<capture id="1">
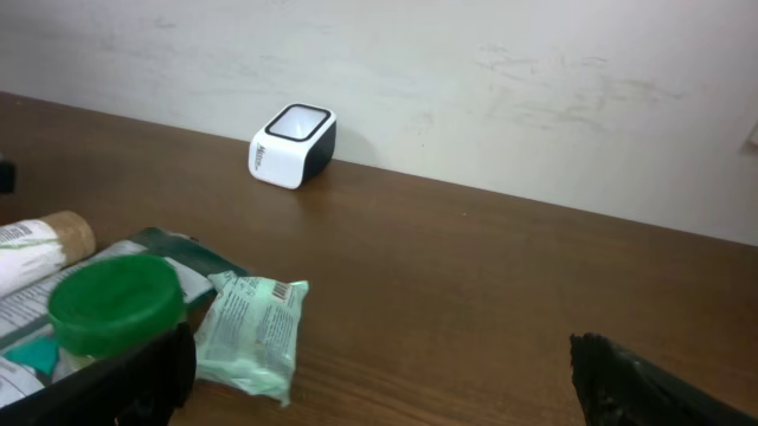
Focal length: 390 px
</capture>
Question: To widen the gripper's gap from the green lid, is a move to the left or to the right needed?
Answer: right

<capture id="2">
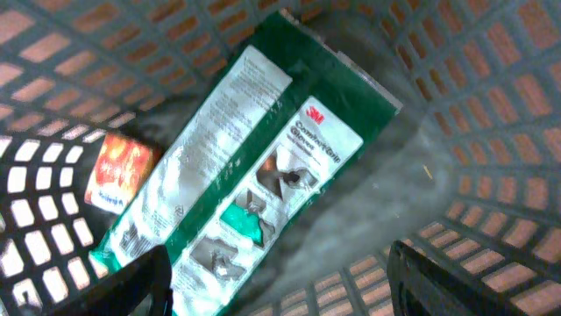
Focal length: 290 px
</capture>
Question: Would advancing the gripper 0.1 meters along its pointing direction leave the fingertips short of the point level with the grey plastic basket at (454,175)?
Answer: yes

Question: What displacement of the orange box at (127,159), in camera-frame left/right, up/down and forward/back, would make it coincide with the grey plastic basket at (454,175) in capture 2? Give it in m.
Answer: 0.308 meters right / 0.014 meters down / 0.013 meters back

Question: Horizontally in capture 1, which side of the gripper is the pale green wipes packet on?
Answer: left

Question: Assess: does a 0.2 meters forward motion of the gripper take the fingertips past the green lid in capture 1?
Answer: yes

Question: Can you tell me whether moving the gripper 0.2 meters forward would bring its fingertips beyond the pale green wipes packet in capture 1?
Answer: yes

